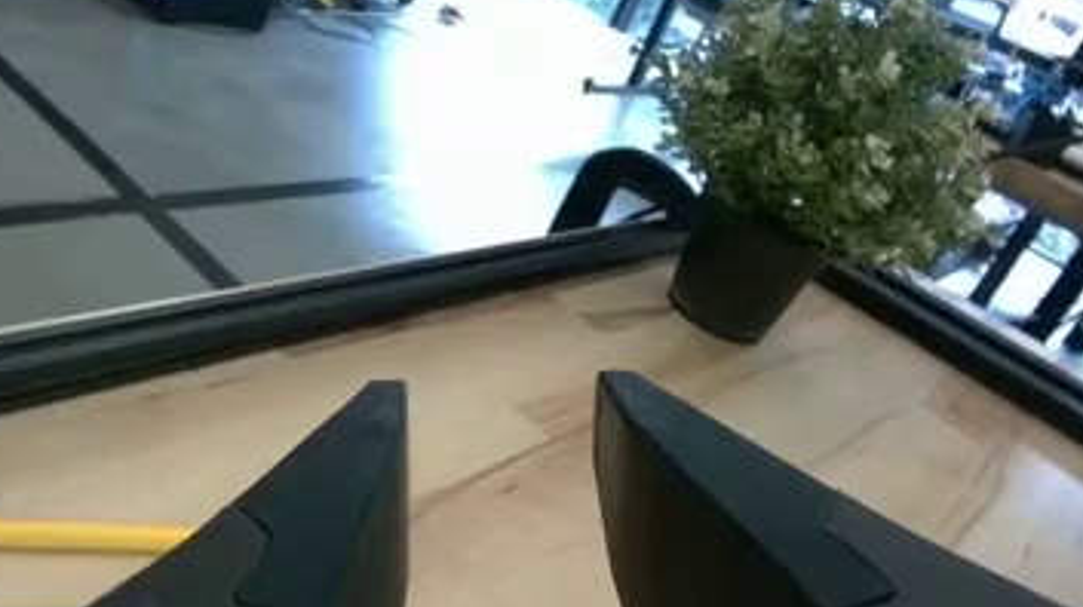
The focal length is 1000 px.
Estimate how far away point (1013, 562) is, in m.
0.495
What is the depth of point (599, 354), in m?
0.531
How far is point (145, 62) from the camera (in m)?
2.944
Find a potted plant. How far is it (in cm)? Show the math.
Position in the image: (829, 142)
Opposite edges: (688, 164), (978, 143)
Apparent size = √((978 - 688)² + (164 - 143)²) = 291 px
True size ≈ 14.8 cm
Depth = focal length × true size / apparent size = 1000 × 14.8 / 291 = 50.9 cm
